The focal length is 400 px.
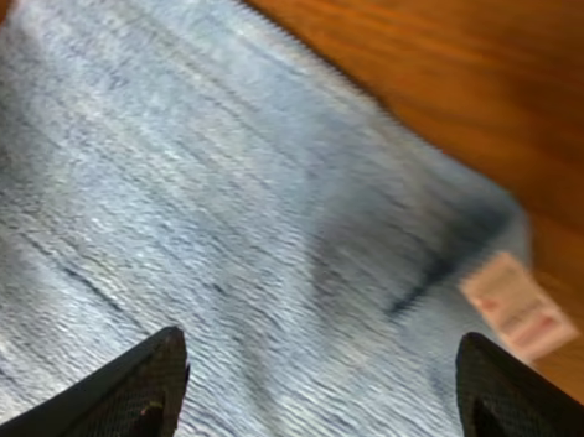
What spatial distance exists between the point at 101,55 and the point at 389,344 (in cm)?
17.3

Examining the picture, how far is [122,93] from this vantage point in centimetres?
17.6

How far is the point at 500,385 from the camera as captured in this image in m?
0.072

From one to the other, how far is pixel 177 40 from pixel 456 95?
121 mm

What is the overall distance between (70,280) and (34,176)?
0.155ft

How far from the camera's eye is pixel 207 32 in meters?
0.174

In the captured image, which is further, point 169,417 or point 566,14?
point 566,14

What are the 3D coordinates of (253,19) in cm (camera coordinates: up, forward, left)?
(8.5, 17.2, 1.6)

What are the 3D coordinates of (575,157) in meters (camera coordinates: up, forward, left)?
(0.025, 0.156, -0.117)

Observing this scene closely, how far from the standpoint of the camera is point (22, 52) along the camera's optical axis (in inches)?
7.13

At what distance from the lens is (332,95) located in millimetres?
167

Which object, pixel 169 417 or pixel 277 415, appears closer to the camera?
pixel 169 417

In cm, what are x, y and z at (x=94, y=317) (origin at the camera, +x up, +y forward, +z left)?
(-4.1, 17.2, 8.1)

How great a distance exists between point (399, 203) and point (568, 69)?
9.1cm

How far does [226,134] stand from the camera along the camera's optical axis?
171 mm

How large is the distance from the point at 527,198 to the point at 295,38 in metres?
0.117

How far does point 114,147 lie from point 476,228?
155mm

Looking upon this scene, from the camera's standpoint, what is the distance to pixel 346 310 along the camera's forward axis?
0.531 feet

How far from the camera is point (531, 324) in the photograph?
155mm

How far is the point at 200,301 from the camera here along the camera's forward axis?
0.553 ft
